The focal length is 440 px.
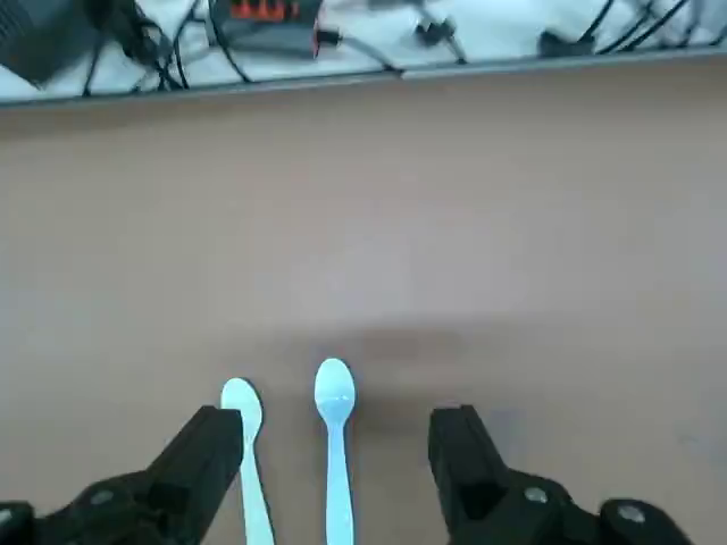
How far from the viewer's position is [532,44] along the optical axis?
376 millimetres

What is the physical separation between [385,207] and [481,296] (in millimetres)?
110

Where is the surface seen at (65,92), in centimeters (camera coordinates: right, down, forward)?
(-27.2, -16.7, 39.2)

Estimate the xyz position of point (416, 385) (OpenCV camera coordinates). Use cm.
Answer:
(4.1, 9.0, 36.3)

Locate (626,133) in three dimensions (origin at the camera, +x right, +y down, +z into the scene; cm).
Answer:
(21.9, -12.2, 36.8)

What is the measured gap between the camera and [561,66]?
375 millimetres

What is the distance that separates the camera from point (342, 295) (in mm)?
371

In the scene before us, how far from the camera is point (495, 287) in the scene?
366 millimetres

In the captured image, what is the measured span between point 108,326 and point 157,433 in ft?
0.332

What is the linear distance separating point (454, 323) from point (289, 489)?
195 mm

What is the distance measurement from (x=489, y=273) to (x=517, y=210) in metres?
0.058

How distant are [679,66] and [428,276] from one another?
0.278m

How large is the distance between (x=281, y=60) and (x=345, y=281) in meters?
0.203

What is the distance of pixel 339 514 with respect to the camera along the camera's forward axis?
1.175 ft

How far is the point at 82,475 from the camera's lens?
0.370 metres

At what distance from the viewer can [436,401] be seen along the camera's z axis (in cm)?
36.2

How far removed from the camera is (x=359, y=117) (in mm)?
380

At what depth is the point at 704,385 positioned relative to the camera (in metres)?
0.354
